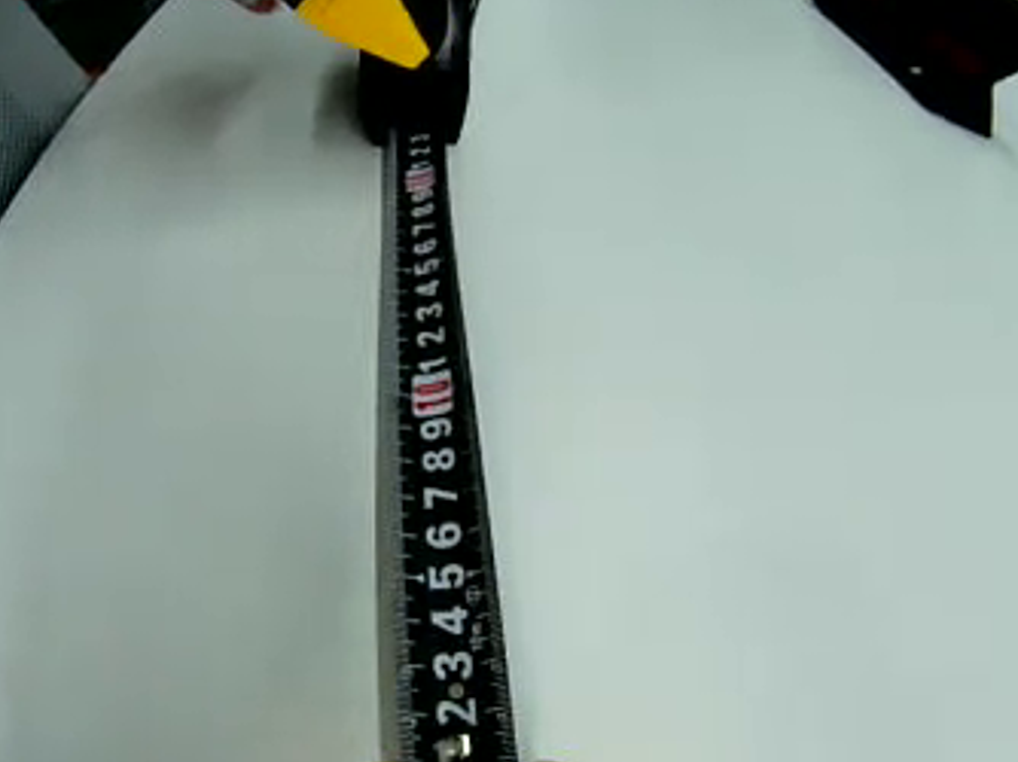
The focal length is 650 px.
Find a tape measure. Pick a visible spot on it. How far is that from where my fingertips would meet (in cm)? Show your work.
Where the fingertips would meet: at (483, 740), depth: about 12.5 cm
Tape measure: at (452, 745), depth: about 11.7 cm
Ahead = object depth - fingertip depth = 11.7 - 12.5 = -0.8 cm
Right of the fingertips: about -0.6 cm
Down from the fingertips: about -0.3 cm
Distance = sqrt(ahead^2 + right^2 + down^2) = sqrt((-0.8)^2 + (-0.6)^2 + (-0.3)^2) = 1.0 cm
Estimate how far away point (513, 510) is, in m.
0.166
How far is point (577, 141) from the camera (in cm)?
25.4
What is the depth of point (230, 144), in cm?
24.9
